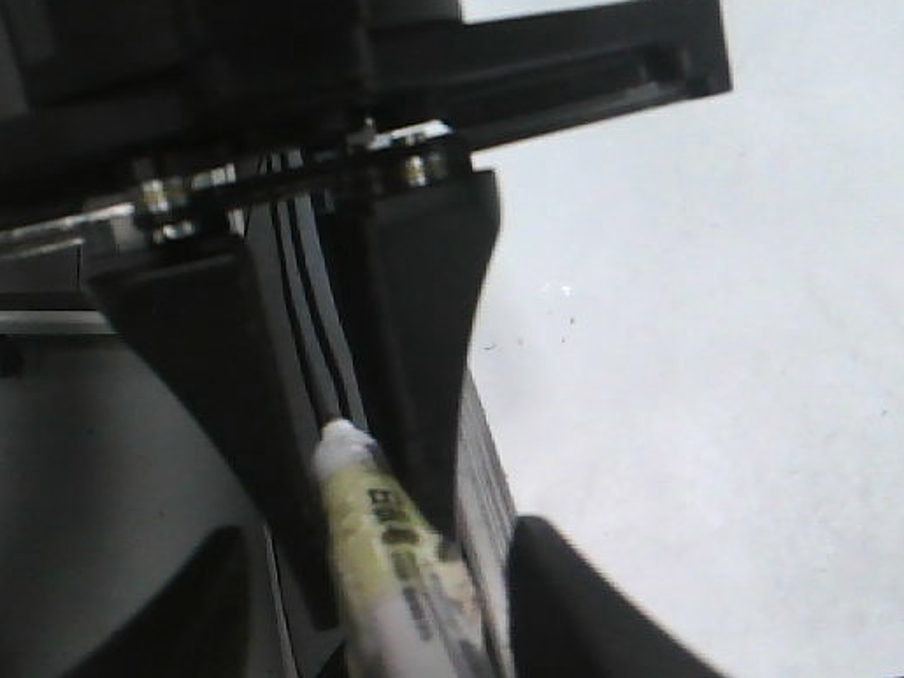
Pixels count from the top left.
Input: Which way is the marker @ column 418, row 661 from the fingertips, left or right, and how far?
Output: Right by 0.3 centimetres.
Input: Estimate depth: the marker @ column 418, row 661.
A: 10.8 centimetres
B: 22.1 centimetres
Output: A
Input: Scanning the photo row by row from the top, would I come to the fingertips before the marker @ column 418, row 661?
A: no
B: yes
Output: B
